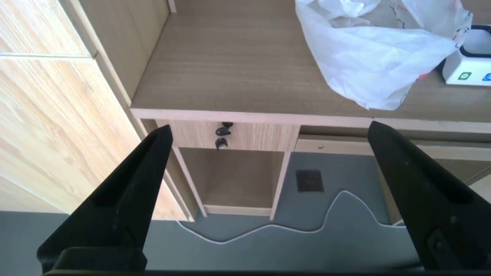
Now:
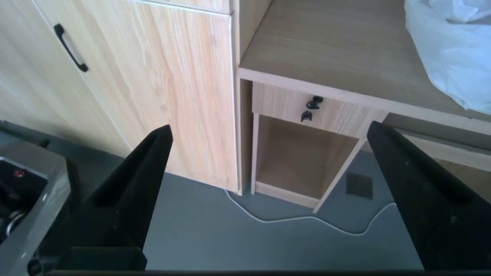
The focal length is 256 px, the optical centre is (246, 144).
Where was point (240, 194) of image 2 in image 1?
[192, 220]
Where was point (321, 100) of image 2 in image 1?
[230, 124]
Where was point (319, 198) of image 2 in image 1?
[270, 206]
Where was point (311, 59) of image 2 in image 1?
[211, 82]
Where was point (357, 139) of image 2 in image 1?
[282, 152]
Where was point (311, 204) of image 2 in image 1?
[266, 212]
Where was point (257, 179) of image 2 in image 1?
[204, 203]
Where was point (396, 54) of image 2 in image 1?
[298, 60]
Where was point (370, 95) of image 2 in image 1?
[275, 112]
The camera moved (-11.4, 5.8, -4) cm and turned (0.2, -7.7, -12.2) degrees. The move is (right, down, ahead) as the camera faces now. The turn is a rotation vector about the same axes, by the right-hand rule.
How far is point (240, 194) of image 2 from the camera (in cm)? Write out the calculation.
Same point in image 1: (192, 220)
Lens distortion: small
Without the rotation = (192, 220) rotated by (-0.2, 7.7, 12.2) degrees = (212, 210)
Disparity in x = 212 - 240 = -28 px
Pixels from centre = 212 - 246 = -34 px
Depth = (focal length * move right - pixels from centre * move ahead) / disparity = (256 * (-11.4) - (-34) * (-4)) / (-28) = (-2918.4 - 136) / (-28) = -3054.4 / (-28) = 109.1 cm
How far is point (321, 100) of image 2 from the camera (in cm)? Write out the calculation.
Same point in image 1: (230, 124)
Lens distortion: small
Without the rotation = (230, 124) rotated by (-0.2, 7.7, 12.2) degrees = (269, 126)
Disparity in x = 269 - 321 = -52 px
Pixels from centre = 269 - 246 = 23 px
Depth = (focal length * move right - pixels from centre * move ahead) / disparity = (256 * (-11.4) - 23 * (-4)) / (-52) = (-2918.4 - (-92)) / (-52) = -2826.4 / (-52) = 54.4 cm
